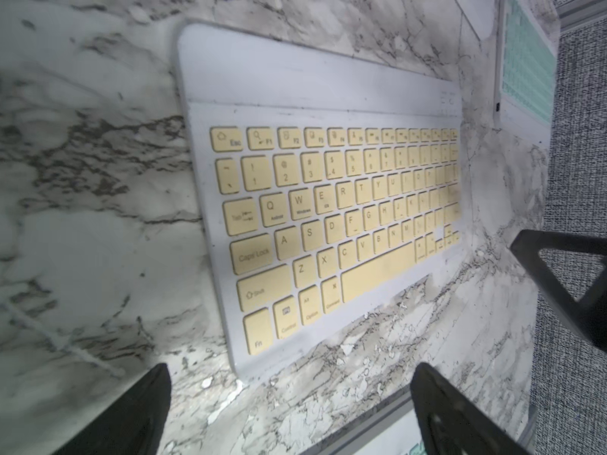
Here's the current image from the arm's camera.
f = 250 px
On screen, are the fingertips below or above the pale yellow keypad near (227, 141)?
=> The fingertips appear below the pale yellow keypad near (227, 141) in the picture.
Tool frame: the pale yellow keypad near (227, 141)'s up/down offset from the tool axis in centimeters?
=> 7.1 centimetres up in the wrist view.
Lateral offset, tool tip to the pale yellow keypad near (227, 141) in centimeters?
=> It's 2.6 centimetres to the left.
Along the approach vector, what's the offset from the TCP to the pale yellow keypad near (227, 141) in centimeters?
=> Roughly 5.4 centimetres.
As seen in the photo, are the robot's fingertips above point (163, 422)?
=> Yes.
